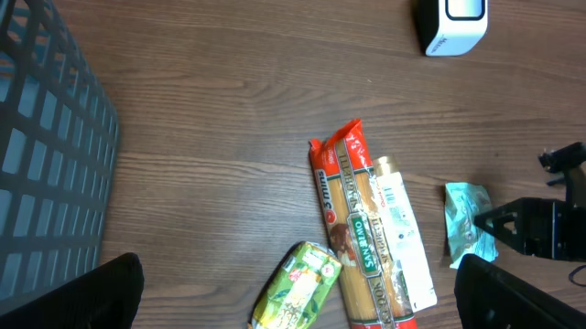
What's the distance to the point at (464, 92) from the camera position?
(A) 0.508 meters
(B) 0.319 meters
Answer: (A)
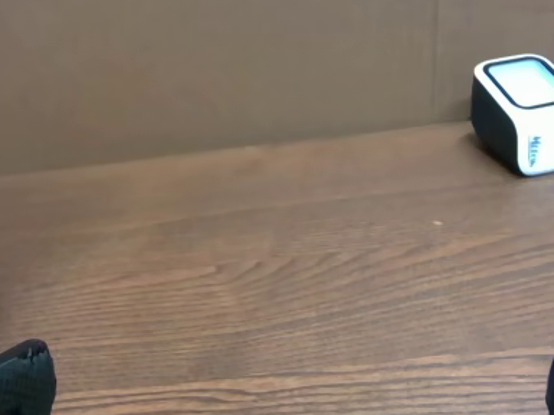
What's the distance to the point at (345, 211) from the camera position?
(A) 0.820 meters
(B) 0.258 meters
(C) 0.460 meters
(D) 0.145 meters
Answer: (C)
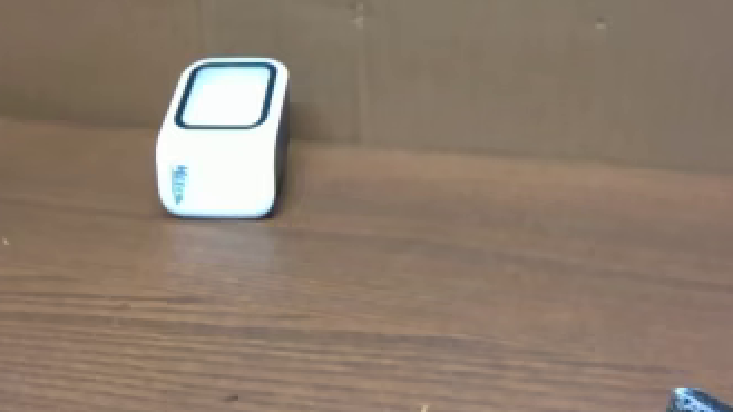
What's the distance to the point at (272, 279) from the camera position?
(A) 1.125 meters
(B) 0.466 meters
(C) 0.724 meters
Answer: (B)
